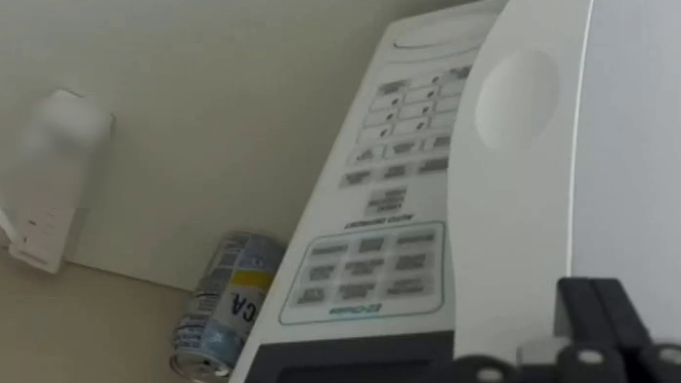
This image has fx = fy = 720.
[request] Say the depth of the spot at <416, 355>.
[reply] approximately 22.7 centimetres
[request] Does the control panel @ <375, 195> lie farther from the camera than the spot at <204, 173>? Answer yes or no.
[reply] no
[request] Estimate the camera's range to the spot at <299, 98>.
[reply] approximately 49.3 centimetres
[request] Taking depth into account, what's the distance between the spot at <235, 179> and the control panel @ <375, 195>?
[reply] approximately 28.6 centimetres
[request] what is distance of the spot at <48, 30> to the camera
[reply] approximately 51.9 centimetres
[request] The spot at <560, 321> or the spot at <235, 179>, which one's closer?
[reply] the spot at <560, 321>
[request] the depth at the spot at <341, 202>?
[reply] approximately 30.6 centimetres
